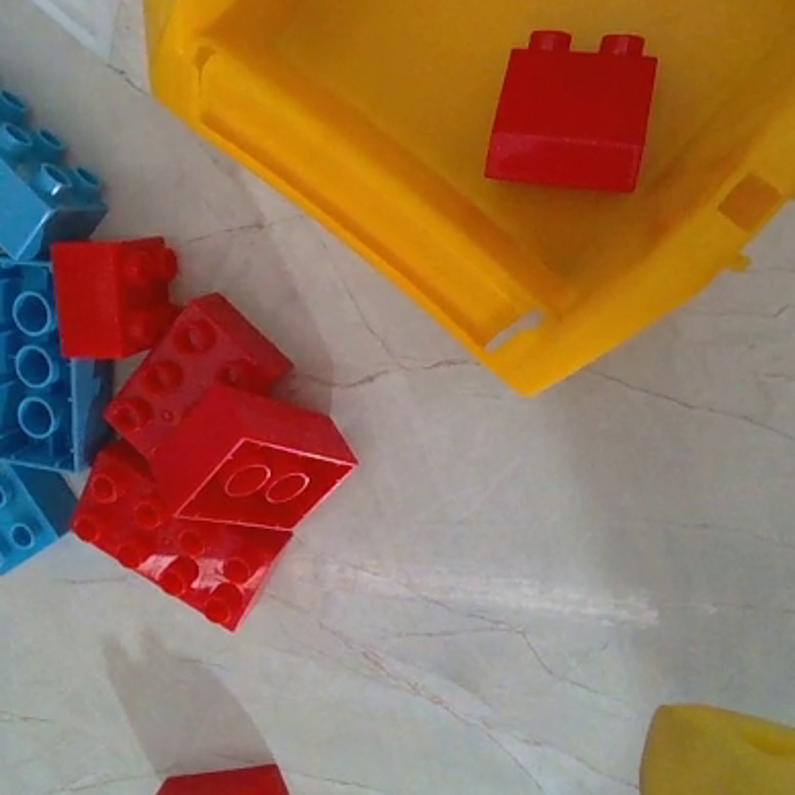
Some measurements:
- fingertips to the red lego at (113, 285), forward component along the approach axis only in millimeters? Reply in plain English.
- Something like 145 millimeters.
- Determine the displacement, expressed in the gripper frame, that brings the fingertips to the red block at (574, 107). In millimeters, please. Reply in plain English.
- 59 millimeters to the right, 62 millimeters up and 120 millimeters forward in the gripper frame.
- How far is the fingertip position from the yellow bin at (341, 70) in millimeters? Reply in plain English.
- I'd put it at 175 millimeters.
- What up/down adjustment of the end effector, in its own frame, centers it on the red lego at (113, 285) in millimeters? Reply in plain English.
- Move 16 millimeters up.
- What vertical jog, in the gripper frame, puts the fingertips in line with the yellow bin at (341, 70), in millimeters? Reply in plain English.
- For the arm to point straight at the yellow bin at (341, 70), its up/down shift in gripper coordinates is 68 millimeters up.
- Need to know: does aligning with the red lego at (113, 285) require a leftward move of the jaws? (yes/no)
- Yes.
